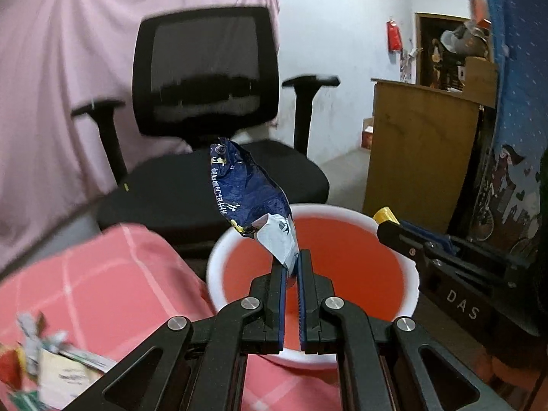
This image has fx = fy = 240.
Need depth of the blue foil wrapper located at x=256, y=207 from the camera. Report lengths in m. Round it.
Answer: 0.11 metres
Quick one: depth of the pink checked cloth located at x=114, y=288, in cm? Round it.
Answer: 18 centimetres
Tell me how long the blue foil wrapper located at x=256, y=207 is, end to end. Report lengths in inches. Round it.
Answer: 3 inches
